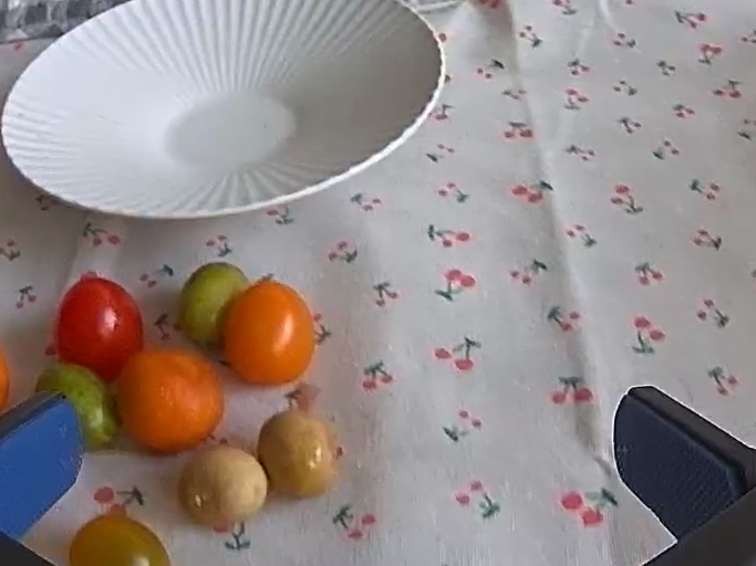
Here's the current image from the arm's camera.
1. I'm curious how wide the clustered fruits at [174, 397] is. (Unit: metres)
About 0.038 metres across.
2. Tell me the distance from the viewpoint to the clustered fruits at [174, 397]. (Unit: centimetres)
I'd say 26.2 centimetres.
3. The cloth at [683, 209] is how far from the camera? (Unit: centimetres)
Depth: 34.3 centimetres.
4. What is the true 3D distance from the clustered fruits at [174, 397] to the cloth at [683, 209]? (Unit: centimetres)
They're about 22.7 centimetres apart.
